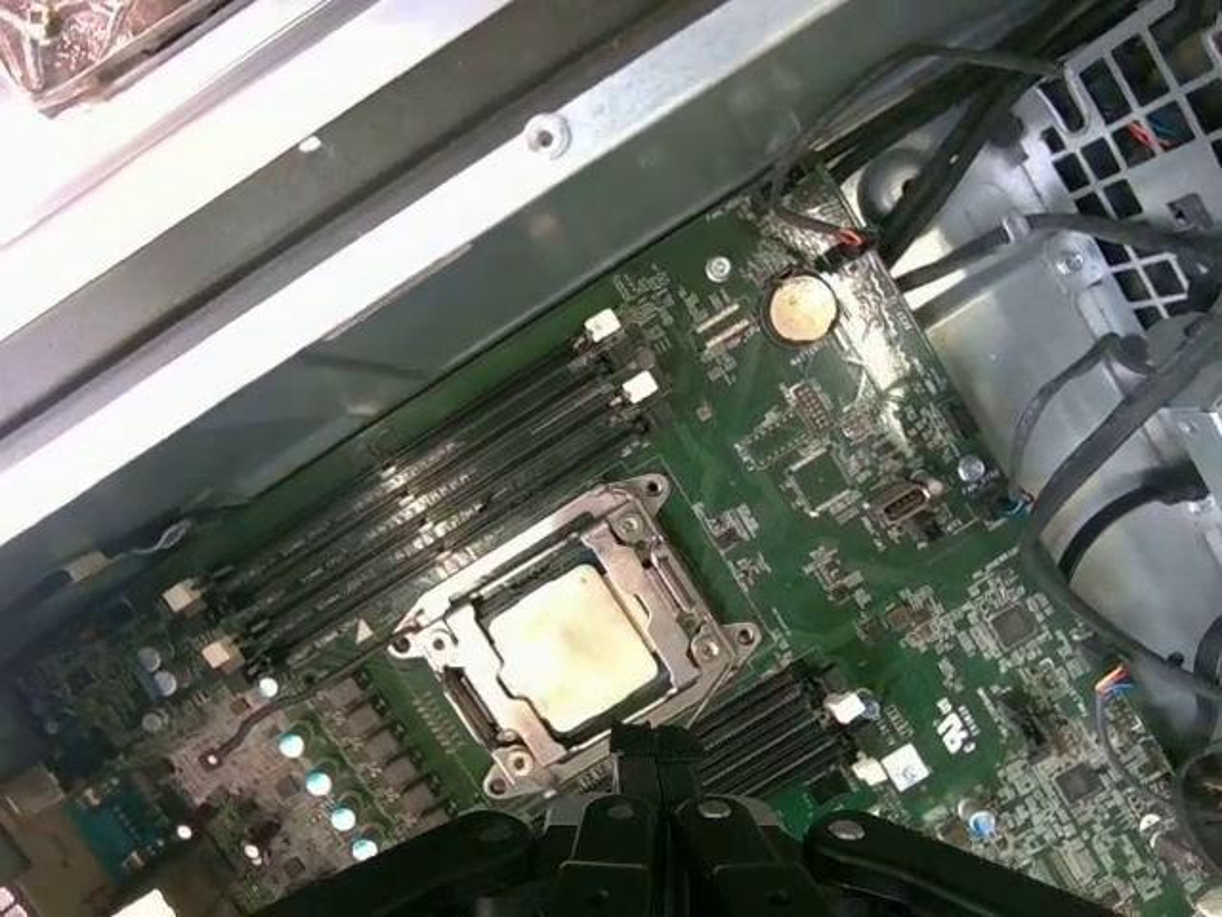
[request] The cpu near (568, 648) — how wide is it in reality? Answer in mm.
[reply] 44 millimetres
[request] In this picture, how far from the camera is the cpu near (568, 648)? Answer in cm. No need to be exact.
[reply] 24 centimetres
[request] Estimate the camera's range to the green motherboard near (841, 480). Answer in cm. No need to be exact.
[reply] 24 centimetres
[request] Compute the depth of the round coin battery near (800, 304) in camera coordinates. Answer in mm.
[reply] 229 millimetres
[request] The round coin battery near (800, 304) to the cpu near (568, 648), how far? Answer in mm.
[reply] 127 millimetres
